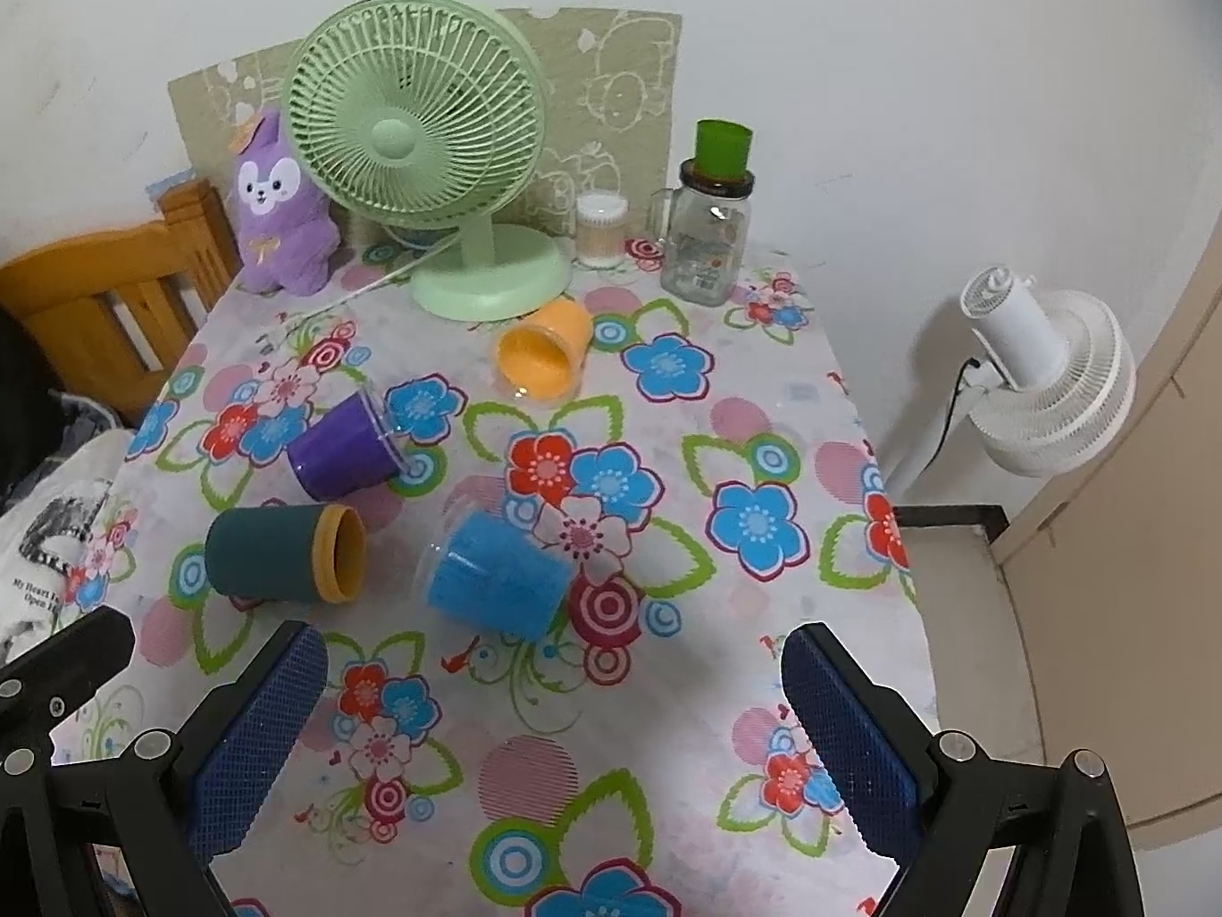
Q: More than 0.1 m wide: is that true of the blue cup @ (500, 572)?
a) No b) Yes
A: a
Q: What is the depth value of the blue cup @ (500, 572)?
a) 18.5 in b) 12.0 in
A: b
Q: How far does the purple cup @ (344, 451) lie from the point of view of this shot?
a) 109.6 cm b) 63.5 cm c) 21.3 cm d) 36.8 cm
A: d
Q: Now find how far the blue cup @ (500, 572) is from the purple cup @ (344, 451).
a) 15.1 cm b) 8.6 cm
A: a
